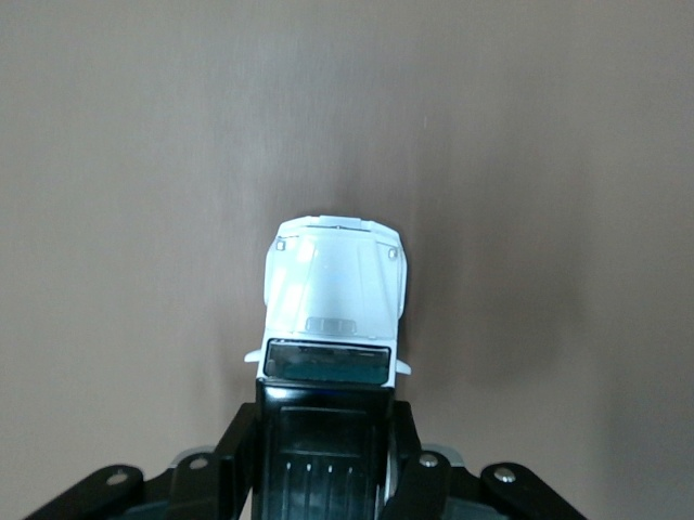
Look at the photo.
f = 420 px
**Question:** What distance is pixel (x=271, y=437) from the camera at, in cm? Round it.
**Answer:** 13 cm

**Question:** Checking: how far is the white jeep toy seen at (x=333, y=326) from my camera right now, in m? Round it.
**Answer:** 0.14 m

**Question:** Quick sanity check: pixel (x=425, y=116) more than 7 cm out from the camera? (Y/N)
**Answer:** Y

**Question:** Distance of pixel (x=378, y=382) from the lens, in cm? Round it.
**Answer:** 13 cm

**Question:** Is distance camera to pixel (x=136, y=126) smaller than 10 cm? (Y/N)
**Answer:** N

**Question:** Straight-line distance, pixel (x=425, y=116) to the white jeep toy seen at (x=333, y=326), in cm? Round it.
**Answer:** 9 cm

